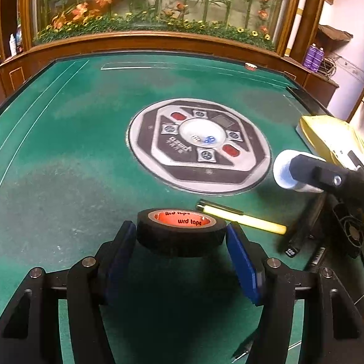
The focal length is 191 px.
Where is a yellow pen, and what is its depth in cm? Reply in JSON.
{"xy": [246, 219], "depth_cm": 16.4}
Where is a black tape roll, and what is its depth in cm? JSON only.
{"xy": [181, 230], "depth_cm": 10.3}
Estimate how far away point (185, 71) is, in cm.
41.0
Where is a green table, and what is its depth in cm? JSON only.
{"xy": [58, 177], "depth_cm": 17.5}
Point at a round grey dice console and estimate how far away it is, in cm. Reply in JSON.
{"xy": [199, 145], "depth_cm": 23.1}
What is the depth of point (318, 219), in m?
0.177
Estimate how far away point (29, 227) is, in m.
0.133
